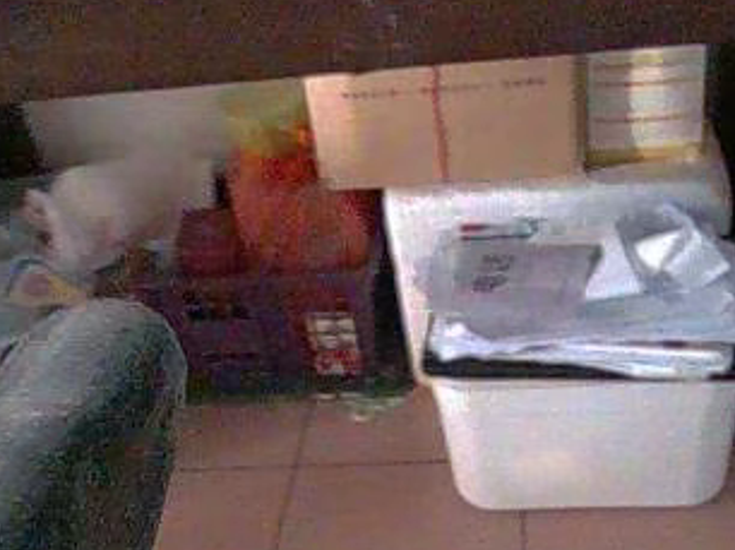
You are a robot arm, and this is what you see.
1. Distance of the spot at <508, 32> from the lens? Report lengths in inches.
21.3
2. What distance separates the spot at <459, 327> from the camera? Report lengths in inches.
35.9
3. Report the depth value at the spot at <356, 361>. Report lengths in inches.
48.7
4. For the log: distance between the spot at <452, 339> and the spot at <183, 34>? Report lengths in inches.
17.1
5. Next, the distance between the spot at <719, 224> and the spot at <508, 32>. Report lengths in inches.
22.7
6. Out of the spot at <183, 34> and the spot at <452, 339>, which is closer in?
spot at <183, 34>
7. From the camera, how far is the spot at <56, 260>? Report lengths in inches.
46.5
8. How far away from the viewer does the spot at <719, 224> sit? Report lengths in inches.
40.5
